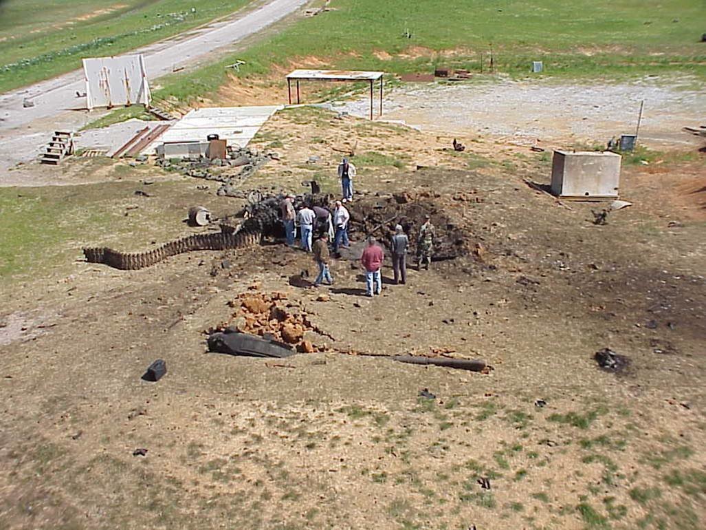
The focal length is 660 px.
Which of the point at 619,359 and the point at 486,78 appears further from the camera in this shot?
the point at 486,78

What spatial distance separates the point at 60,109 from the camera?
1427 inches

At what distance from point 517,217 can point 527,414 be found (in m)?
10.8

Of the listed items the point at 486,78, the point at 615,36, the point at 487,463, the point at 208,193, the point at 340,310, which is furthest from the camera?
the point at 615,36

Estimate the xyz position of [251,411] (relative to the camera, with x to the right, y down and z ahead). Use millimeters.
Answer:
(-1757, 2540, 11469)

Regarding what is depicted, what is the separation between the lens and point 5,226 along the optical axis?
20906mm

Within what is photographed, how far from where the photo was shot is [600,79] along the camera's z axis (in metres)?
45.4

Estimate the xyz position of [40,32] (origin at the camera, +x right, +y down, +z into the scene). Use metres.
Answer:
(-35.04, -26.13, 74.06)

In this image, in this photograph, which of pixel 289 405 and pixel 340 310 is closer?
pixel 289 405

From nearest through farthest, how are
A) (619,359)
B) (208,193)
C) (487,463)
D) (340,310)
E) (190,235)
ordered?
1. (487,463)
2. (619,359)
3. (340,310)
4. (190,235)
5. (208,193)

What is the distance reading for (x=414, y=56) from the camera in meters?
54.9

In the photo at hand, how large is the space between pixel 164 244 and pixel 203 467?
411 inches

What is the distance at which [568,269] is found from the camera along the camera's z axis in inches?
688

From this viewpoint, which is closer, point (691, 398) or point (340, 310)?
point (691, 398)

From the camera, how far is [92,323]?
14758 mm

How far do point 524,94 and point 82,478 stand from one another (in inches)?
1507

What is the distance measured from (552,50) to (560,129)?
25.2m

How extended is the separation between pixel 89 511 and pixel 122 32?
6548 centimetres

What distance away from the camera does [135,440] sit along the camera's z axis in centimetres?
1059

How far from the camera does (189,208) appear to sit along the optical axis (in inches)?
872

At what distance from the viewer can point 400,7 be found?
74250 mm

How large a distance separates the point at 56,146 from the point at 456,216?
17.8 metres

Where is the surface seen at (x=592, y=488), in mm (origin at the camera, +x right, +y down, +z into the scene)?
(3384, 3147, 9305)
